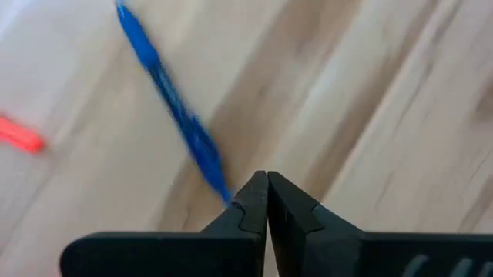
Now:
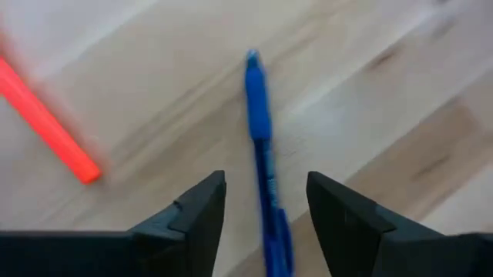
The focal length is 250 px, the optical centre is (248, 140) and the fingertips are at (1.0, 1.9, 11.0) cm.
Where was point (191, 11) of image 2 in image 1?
out of view
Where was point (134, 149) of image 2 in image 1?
[62, 116]
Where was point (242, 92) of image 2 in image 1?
[124, 39]
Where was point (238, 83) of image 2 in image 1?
[119, 32]
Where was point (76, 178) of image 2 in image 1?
[25, 152]
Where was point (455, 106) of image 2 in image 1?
out of view
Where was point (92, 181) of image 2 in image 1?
[40, 151]
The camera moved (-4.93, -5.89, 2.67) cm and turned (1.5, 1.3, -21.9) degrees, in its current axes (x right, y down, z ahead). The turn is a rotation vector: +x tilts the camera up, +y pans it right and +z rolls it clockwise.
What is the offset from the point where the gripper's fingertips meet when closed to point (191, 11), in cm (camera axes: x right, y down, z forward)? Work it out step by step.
Same point in image 1: out of view, so can't triangulate
Estimated depth ≈ 12.8 cm
Right of the camera = (x - centre x) · depth / focal length = (191 - 248) · 12.8 / 250 = -2.9 cm
Down from the camera = (y - centre y) · depth / focal length = (11 - 140) · 12.8 / 250 = -6.6 cm
Offset = (right, down, depth) - fingertips = (-2.9, -6.6, 12.8) - (1.0, 1.9, 11.0) = (-3.9, -8.5, 1.8) cm
If I closed now, would that point be between the fingertips? no
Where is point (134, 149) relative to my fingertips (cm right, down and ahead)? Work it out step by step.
Same point in image 1: (62, 116)
Lens distortion: small
Without the rotation = (62, 116) rotated by (-1.5, -1.3, 21.9) degrees = (76, 53)
Parallax in y = 53 - 149 = -96 px
Pixels from centre = 53 - 140 = -87 px
Depth = (focal length · move down - pixels from centre · move ahead) / parallax = (250 · (-5.89) - (-87) · 2.67) / (-96) = (-1472.5 - (-232.29)) / (-96) = -1240.21 / (-96) = 12.9 cm
Right of the camera = (x - centre x) · depth / focal length = (134 - 248) · 12.9 / 250 = -5.9 cm
Down from the camera = (y - centre y) · depth / focal length = (149 - 140) · 12.9 / 250 = 0.5 cm
Offset = (right, down, depth) - fingertips = (-5.9, 0.5, 12.9) - (1.0, 1.9, 11.0) = (-6.9, -1.4, 1.9) cm
If I closed now, would that point be between the fingertips? no
